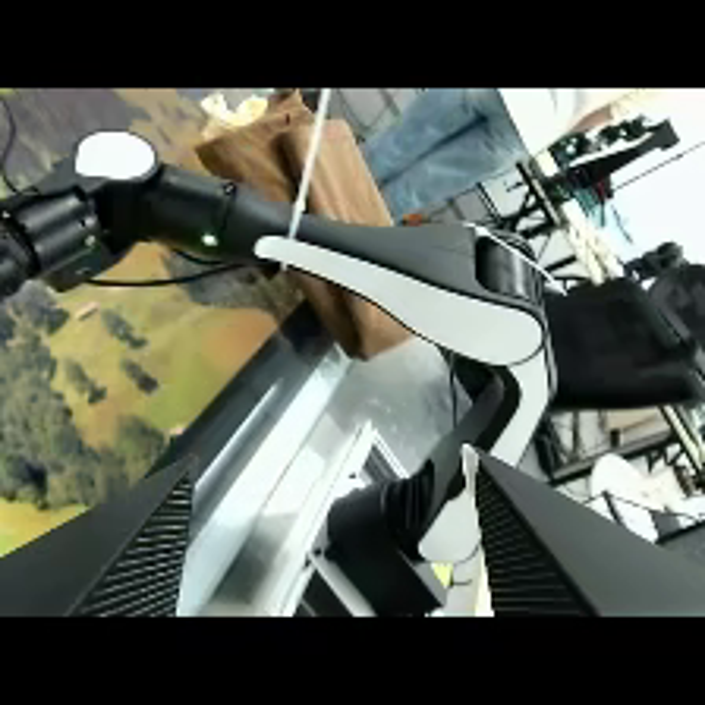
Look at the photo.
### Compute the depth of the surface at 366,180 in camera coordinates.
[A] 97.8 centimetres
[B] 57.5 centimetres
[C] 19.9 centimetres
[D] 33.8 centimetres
[A] 97.8 centimetres

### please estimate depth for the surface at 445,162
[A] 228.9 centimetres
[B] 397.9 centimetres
[A] 228.9 centimetres

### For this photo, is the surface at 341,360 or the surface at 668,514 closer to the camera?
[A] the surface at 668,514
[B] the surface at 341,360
[B] the surface at 341,360

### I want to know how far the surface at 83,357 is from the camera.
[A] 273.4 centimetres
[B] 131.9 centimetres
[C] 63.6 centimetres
[C] 63.6 centimetres

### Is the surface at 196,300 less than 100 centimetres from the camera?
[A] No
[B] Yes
[B] Yes

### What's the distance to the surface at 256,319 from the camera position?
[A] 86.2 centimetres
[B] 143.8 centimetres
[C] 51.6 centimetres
[A] 86.2 centimetres

